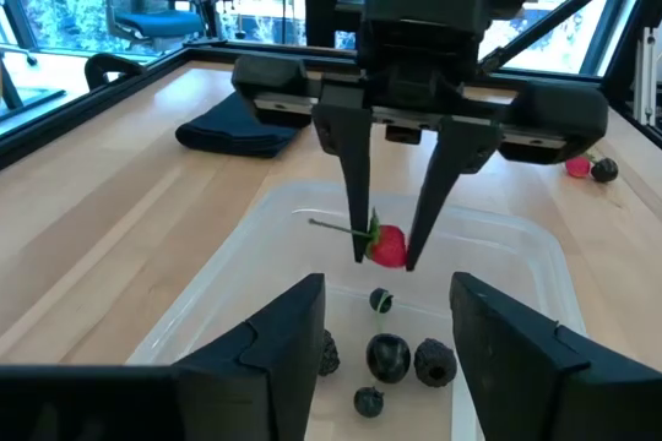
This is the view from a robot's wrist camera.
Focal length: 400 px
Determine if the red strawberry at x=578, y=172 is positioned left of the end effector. no
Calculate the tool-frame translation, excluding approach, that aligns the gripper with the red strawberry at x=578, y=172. right 238 mm, down 40 mm
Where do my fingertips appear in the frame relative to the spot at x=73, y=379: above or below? above
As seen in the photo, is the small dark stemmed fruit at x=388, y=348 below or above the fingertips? below
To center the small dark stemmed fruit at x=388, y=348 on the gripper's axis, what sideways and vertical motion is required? right 7 mm, down 78 mm
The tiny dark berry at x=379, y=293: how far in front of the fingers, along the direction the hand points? approximately 138 mm
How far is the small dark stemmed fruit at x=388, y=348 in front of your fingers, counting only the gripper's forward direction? approximately 78 mm
